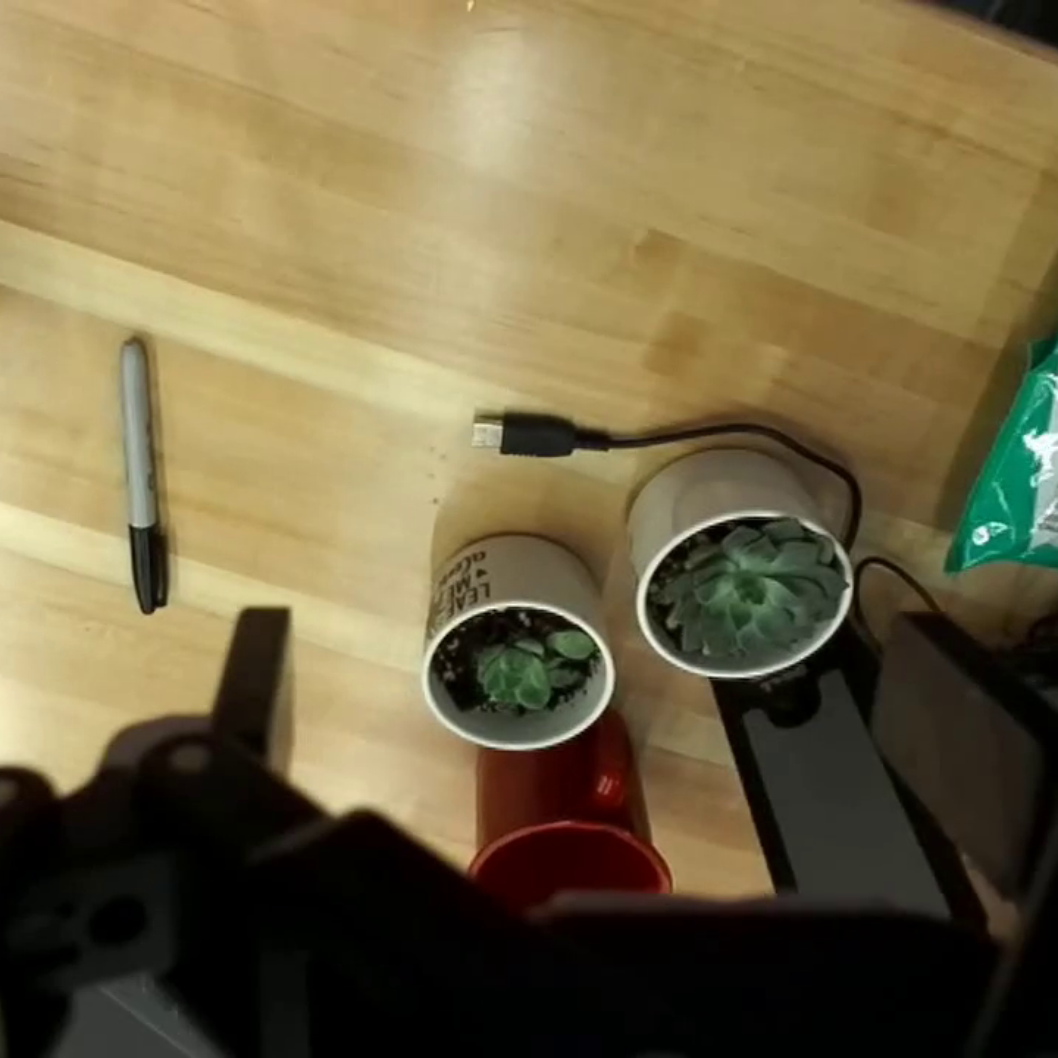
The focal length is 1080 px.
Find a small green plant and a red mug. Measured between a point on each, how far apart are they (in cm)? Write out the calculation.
Small green plant: pixel (751, 592), depth ≈ 41.4 cm
Red mug: pixel (562, 820), depth ≈ 45.5 cm
Difference across the image ≈ 11.9 cm
Depth difference = 45.5 − 41.4 = 4.1 cm
Total distance = √(difference across the image² + depth difference²) = √(11.9² + 4.1²) = 12.6 cm
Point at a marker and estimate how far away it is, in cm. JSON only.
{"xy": [137, 406], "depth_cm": 44.6}
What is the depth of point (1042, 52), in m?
0.36
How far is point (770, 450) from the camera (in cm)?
44.2
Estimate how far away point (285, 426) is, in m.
0.46
